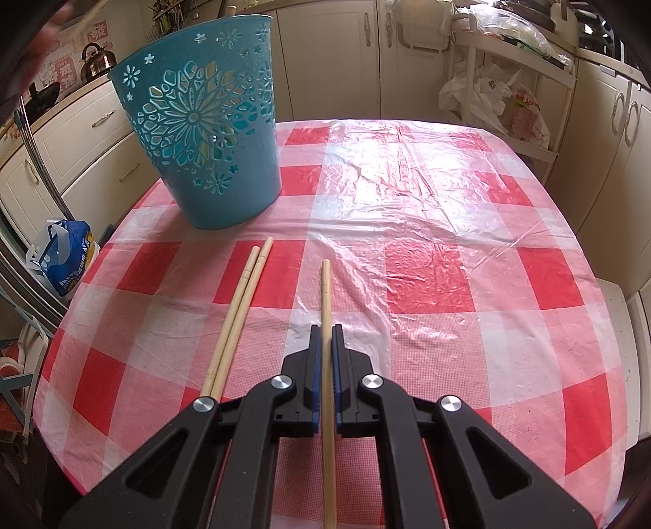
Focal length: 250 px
Can you see the teal cut-out basket? yes
Is the red-and-white checked tablecloth at (427, 261) farther from the camera than the spot at (466, 334)? yes
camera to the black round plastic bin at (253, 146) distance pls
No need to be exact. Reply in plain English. I can't spot any black round plastic bin.
Give me the depth of the spot at (154, 198). No need to be exact. Reply in plain English. Around 0.25 m.
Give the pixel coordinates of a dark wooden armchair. I'd need a view that shows the dark wooden armchair, and this one doesn't.
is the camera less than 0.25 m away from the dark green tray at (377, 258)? I don't see the dark green tray anywhere in the frame.
